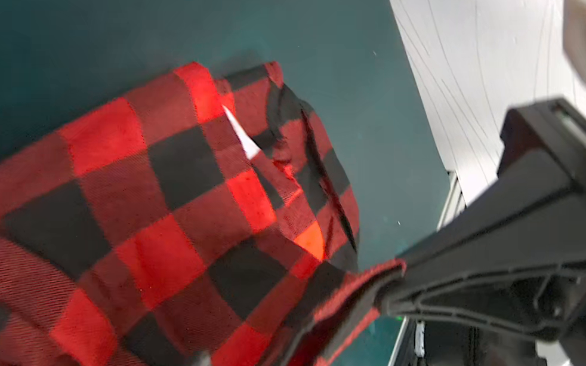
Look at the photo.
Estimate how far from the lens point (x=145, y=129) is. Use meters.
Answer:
approximately 0.234 m
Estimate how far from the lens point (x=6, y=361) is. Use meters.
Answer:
approximately 0.184 m
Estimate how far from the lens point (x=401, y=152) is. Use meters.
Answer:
approximately 0.531 m
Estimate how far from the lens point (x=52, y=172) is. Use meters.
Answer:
approximately 0.194 m
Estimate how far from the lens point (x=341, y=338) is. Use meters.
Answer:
approximately 0.132 m
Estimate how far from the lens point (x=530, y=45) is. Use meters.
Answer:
approximately 0.500 m
